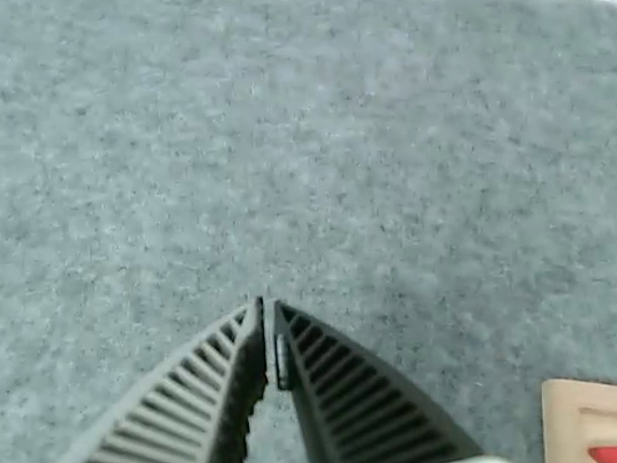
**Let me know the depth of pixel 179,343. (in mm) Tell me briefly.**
The range from the camera to pixel 179,343 is 204 millimetres.

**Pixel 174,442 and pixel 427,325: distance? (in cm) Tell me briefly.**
Taking depth into account, pixel 174,442 and pixel 427,325 are 14 centimetres apart.

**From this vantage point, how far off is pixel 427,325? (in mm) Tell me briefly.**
The camera is separated from pixel 427,325 by 209 millimetres.

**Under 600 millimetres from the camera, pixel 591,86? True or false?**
True.

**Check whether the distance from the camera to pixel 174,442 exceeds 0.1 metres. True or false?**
False.

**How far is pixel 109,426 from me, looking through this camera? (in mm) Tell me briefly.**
Relative to the camera, pixel 109,426 sits at a depth of 89 millimetres.

